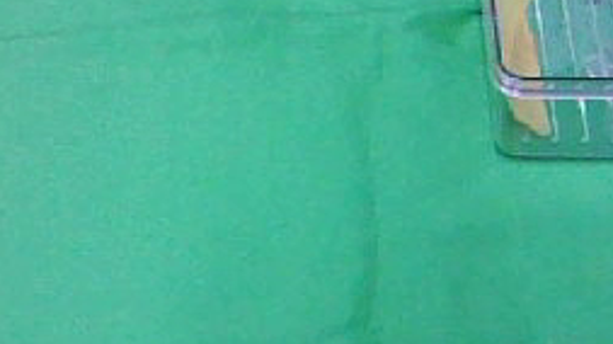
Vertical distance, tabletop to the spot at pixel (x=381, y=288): 0.0 in
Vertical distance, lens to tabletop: 14.0 in
